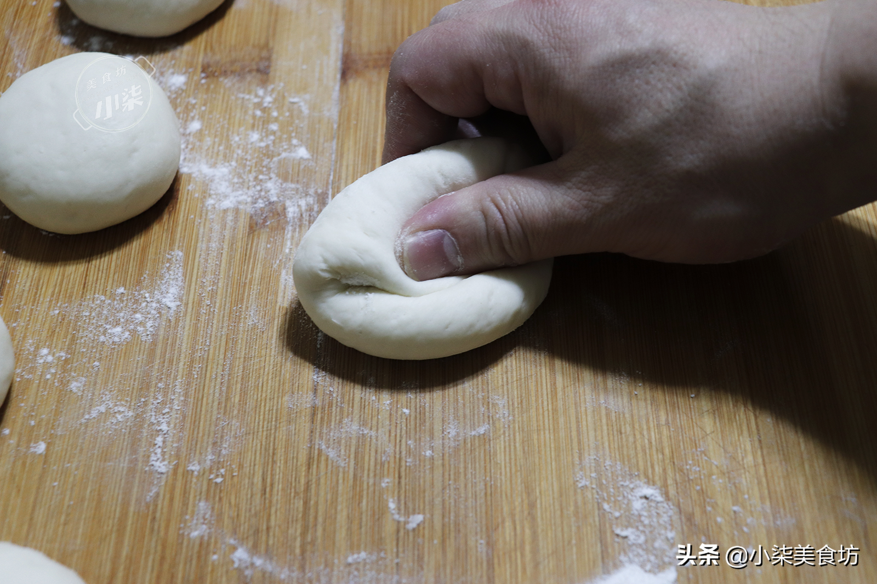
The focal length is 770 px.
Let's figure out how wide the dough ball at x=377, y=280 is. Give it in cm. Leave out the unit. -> 7.0
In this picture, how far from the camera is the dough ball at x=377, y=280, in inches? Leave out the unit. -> 8.3
